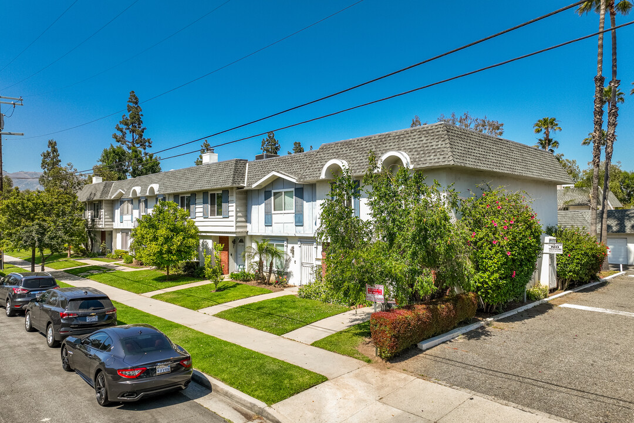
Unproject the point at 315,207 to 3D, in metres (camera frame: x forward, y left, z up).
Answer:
(19.03, 0.07, 0.19)

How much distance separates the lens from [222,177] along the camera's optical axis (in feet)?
75.0

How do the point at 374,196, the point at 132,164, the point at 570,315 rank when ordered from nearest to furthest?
the point at 374,196 → the point at 570,315 → the point at 132,164

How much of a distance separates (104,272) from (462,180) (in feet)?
78.4

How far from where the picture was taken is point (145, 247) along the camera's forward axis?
22.6 meters

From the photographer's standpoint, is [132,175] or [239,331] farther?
[132,175]

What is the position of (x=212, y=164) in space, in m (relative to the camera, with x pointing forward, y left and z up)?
(24.34, 6.70, 3.04)

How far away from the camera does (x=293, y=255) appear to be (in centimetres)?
2034

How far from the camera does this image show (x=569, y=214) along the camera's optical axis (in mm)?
29781

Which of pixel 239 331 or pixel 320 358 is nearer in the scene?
pixel 320 358

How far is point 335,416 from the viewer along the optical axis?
7195 millimetres

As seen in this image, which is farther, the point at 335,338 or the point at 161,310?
the point at 161,310

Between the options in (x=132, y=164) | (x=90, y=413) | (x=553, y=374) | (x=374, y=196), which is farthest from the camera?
(x=132, y=164)

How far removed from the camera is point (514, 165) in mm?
16828

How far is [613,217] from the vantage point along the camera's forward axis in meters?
29.0

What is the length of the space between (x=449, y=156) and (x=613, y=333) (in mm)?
7496

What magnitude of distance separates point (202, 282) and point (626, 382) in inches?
754

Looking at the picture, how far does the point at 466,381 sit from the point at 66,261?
3529 centimetres

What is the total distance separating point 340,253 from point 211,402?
4.93 metres

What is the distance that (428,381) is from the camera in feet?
28.2

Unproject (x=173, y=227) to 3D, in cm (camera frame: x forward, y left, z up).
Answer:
(2189, 830, -93)

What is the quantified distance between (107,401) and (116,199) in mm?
31208

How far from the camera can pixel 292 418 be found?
7137 millimetres
